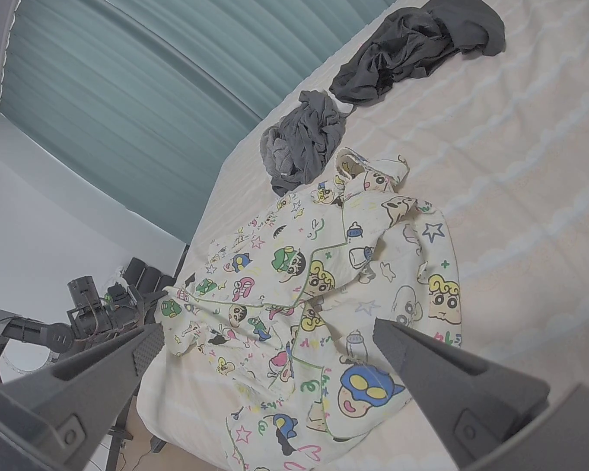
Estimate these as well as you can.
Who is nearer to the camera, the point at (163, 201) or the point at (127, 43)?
the point at (127, 43)
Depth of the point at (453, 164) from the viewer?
roughly 24.0 cm
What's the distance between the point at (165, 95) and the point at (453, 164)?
roughly 178.2 cm
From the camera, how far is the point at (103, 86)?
roughly 110.6 cm
